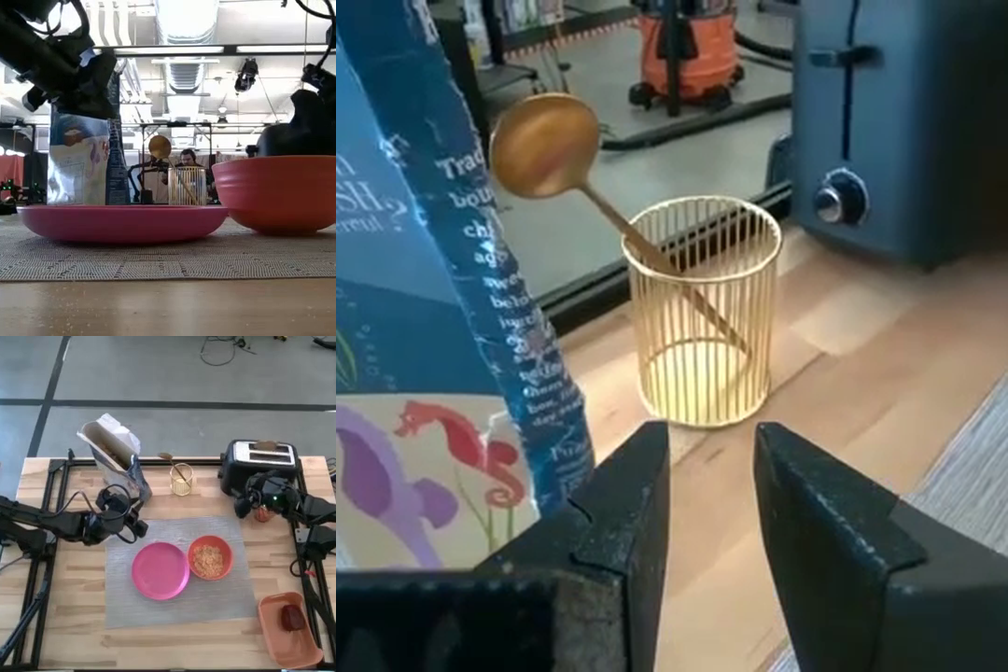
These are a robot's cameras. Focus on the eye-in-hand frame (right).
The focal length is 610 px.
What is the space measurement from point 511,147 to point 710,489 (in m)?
0.18

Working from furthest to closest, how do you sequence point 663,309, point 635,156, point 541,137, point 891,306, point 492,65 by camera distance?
point 492,65 → point 635,156 → point 891,306 → point 663,309 → point 541,137

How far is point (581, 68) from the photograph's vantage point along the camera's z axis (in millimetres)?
3415

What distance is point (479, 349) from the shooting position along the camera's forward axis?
133 mm

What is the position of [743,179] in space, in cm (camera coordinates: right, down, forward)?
(27.6, -59.9, 234.4)

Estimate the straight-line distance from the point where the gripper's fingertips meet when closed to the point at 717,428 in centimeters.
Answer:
22.9

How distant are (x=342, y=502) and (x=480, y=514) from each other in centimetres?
3.7

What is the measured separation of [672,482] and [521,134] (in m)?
0.18

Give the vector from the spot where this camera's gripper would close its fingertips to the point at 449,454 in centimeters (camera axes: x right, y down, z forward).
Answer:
(-6.7, 1.1, 5.0)

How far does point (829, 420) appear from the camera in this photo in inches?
13.23

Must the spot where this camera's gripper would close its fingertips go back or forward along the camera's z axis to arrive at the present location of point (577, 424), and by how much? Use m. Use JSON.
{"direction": "forward", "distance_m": 0.051}

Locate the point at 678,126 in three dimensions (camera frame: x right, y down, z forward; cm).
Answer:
(2.9, -93.3, 270.0)

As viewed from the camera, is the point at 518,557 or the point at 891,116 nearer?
the point at 518,557

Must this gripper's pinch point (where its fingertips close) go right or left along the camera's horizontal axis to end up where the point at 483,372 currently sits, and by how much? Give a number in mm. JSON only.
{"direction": "left", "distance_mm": 51}

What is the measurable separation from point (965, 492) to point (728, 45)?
289.2cm

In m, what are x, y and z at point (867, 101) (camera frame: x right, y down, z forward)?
(0.119, -0.143, 0.371)

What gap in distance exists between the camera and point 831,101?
0.39 metres

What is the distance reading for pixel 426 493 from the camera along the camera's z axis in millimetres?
168

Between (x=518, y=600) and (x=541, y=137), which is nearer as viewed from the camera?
(x=518, y=600)

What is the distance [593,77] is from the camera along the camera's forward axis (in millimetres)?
3296

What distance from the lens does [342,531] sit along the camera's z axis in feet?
0.56

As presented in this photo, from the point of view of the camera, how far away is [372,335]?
129 mm

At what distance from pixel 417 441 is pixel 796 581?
11.1 cm

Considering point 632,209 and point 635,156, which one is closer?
point 632,209

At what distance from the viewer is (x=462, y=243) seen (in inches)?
4.19

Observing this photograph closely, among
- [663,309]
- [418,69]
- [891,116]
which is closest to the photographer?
[418,69]

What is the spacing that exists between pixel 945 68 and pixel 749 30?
3.58 metres
